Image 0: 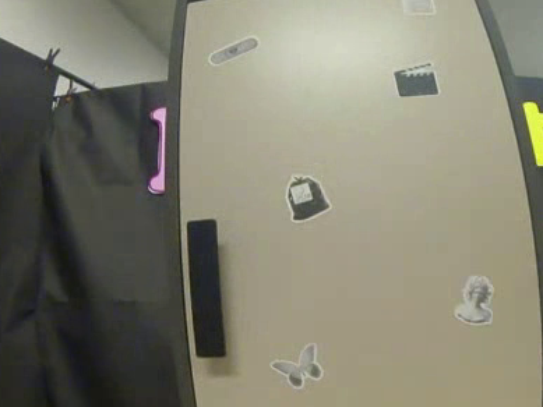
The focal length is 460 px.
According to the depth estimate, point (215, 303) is 40.4 centimetres from the camera.
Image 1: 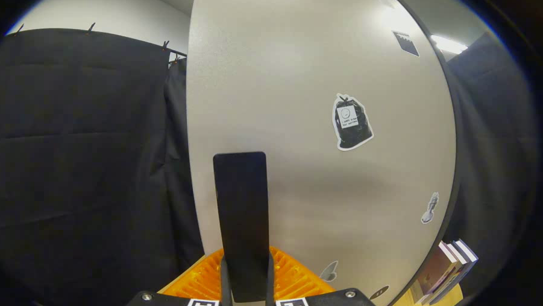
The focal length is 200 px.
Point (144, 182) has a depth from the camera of 84.4 centimetres.
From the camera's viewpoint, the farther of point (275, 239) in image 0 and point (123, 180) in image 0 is point (123, 180) in image 0.
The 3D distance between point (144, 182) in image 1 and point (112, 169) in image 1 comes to 19.8 centimetres.
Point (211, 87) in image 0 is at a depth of 48.6 centimetres.
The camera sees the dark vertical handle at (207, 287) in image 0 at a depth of 40.9 centimetres.
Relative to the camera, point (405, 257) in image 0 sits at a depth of 40.3 centimetres.
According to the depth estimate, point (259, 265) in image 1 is 12.2 centimetres from the camera.
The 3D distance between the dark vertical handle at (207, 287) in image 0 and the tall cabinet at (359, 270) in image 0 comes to 14.1 centimetres.
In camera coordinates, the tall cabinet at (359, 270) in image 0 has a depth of 40.9 centimetres.
